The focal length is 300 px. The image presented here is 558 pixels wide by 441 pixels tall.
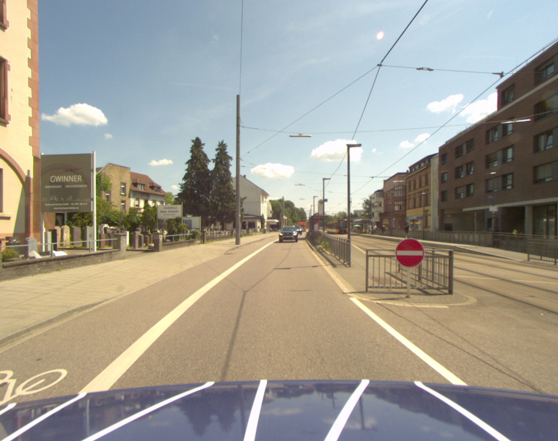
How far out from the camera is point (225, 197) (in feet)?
155

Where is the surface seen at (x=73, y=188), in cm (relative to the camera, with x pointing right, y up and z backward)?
(-779, 121, -1098)

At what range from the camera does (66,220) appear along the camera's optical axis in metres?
23.0

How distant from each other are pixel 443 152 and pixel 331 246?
42704mm

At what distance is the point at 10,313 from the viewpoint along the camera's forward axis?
520cm

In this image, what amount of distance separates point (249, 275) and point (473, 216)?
5064 centimetres

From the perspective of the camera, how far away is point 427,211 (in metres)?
55.9

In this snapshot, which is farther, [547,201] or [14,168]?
[547,201]

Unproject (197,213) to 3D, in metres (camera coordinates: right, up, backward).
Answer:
(-13.36, 1.10, -48.01)

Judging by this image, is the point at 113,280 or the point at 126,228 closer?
the point at 113,280

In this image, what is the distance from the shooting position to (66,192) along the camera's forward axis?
36.0 feet

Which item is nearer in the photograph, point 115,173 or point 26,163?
point 26,163

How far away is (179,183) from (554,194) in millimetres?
45979

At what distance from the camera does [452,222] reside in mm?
49731

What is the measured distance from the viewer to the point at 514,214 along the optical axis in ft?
113

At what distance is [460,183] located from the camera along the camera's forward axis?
44.0 meters

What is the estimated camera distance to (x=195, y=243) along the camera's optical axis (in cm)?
2139

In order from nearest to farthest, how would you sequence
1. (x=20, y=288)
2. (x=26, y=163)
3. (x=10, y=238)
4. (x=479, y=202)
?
1. (x=20, y=288)
2. (x=10, y=238)
3. (x=26, y=163)
4. (x=479, y=202)

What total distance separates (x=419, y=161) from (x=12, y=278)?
212ft

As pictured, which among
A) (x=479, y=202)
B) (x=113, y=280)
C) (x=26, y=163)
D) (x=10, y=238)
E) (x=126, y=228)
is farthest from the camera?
(x=479, y=202)

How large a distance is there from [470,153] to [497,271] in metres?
36.1

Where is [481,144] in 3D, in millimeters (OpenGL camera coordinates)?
(24733, 9333, -38904)

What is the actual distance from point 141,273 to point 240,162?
51.6 ft
